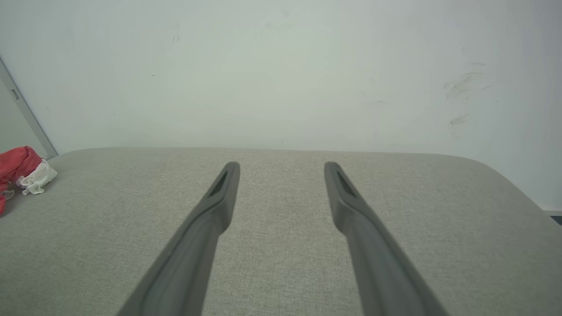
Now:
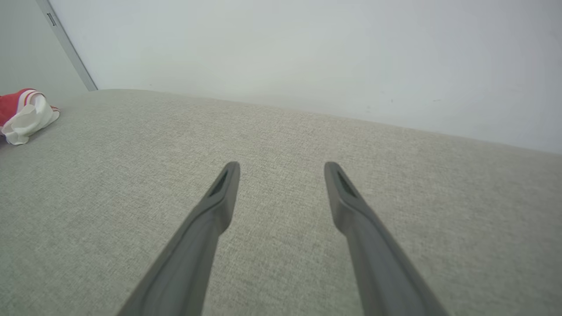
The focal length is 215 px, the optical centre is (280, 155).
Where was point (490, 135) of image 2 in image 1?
[352, 148]
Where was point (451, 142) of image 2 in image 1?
[313, 154]
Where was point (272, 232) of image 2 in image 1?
hidden
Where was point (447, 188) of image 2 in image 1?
[302, 173]
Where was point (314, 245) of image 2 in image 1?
[242, 202]
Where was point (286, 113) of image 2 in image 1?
[227, 151]
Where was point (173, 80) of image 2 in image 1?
[136, 137]
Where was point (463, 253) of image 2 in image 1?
[301, 193]
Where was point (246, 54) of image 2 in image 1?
[196, 115]
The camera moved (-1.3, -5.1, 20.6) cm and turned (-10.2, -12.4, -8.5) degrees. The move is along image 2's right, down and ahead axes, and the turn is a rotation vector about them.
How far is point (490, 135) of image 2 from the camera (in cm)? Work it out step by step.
Match in image 1: (352, 148)
Lens distortion: too large to triangulate
Depth ≈ 35.6 cm
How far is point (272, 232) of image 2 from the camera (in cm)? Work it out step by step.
Match in image 1: hidden, so can't triangulate
Depth ≈ 15.0 cm
